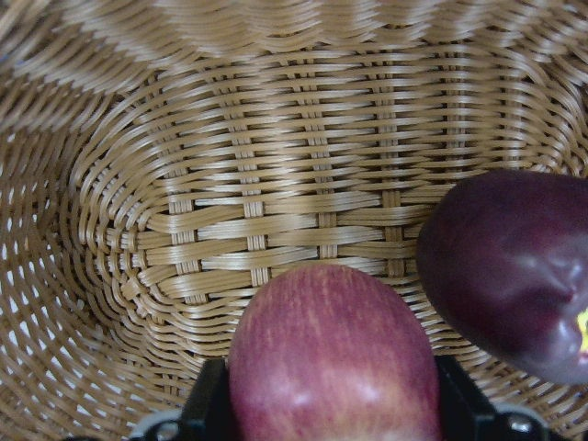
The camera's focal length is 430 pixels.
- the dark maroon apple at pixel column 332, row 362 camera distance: 11 centimetres.
